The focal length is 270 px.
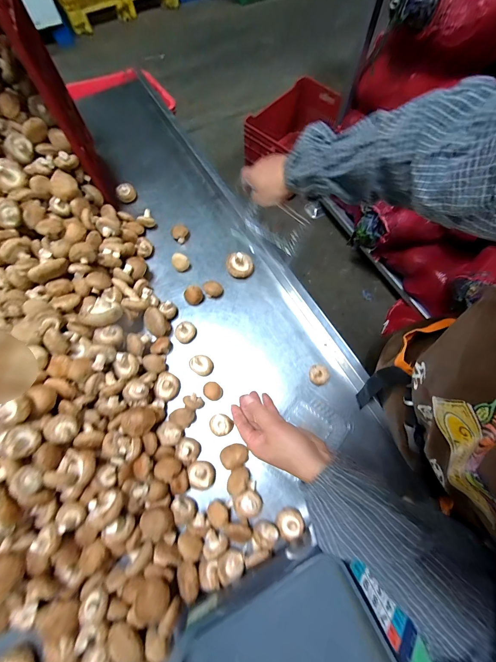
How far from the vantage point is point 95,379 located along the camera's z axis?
498 millimetres

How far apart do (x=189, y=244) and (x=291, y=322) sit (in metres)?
0.34

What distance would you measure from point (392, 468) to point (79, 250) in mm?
738

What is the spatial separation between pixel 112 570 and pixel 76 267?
554mm

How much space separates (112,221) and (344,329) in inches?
46.42

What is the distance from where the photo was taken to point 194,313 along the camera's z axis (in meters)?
0.65

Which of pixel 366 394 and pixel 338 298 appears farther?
pixel 338 298

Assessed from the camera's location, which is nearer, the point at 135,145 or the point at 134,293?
the point at 134,293

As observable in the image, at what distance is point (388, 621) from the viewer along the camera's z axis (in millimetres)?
369

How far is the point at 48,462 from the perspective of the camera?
1.368 ft

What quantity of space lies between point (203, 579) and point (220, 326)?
47.7 cm

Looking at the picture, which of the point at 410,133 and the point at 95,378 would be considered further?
the point at 95,378

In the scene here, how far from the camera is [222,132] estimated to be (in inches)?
82.45

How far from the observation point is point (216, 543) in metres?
0.45

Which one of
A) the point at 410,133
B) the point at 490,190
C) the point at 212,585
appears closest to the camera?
the point at 490,190

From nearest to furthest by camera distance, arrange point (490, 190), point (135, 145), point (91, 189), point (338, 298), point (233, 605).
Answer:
point (490, 190)
point (233, 605)
point (91, 189)
point (135, 145)
point (338, 298)

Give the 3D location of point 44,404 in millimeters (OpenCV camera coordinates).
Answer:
(-330, 120, 439)

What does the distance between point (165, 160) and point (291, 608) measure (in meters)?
1.06

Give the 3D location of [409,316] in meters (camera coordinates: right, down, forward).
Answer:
(0.834, -0.073, 1.371)

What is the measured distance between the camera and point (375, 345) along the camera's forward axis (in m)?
1.42

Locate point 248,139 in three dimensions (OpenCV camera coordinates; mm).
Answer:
(5, -1144, 1644)

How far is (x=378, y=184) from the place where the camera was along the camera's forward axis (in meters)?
0.37

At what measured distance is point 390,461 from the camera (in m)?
0.50
